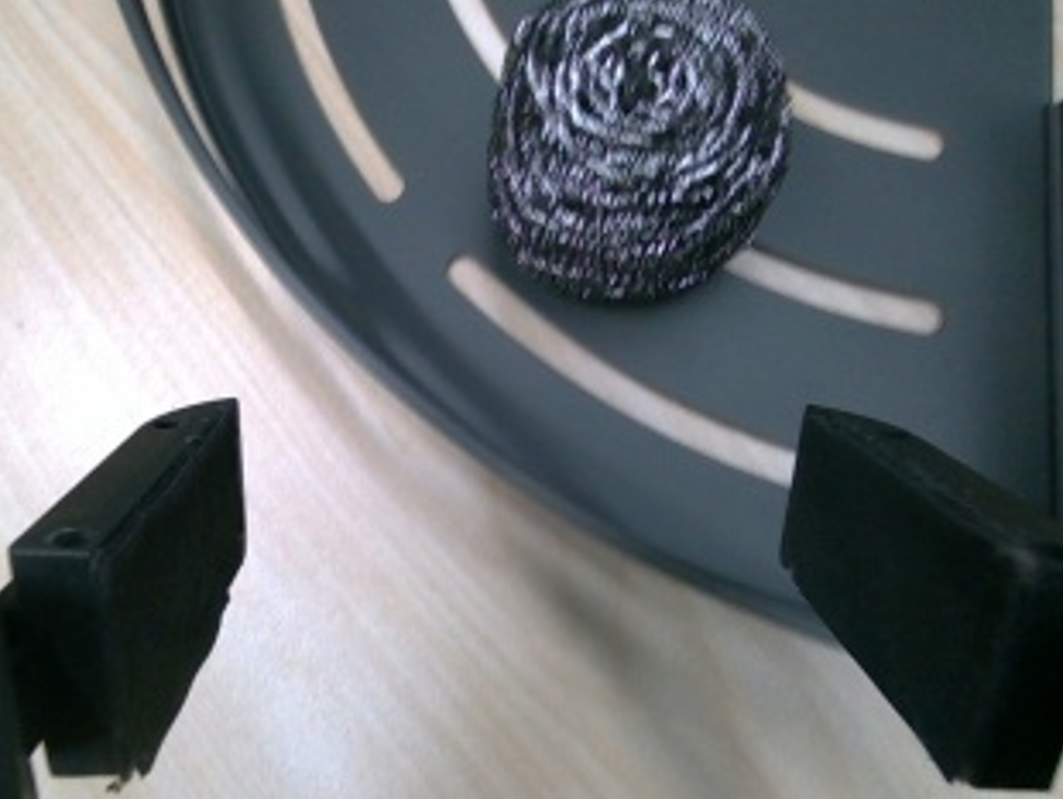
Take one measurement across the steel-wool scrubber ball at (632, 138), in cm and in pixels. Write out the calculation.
True span: about 5.5 cm
Opposite edges: (492, 138), (790, 138)
Span in the image = 790 - 492 = 298 px
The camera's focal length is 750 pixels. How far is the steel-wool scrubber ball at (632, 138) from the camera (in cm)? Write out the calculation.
Distance from the camera = focal length * true span / span in the image = 750 * 5.5 / 298 = 13.8 cm
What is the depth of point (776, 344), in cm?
16.3
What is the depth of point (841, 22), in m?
0.17
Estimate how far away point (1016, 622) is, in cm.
6.3
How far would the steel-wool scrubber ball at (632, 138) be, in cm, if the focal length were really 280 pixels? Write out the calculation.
Distance from the camera = focal length * true span / span in the image = 280 * 5.5 / 298 = 5.2 cm
